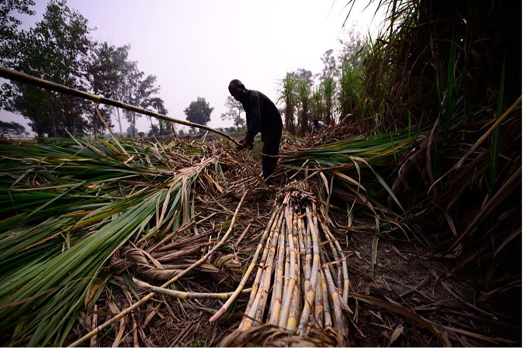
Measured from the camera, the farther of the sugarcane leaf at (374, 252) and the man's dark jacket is the man's dark jacket.
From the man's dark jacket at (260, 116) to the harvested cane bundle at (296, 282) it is 2.31 meters.
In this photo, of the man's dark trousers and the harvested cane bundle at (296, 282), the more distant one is the man's dark trousers.
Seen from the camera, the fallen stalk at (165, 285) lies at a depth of 1.27 meters.
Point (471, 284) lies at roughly 1.23 meters from the camera.
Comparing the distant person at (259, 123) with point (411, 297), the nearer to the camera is point (411, 297).
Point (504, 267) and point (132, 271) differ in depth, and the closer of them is point (504, 267).
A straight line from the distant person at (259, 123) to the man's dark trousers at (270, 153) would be 0.43 meters long.
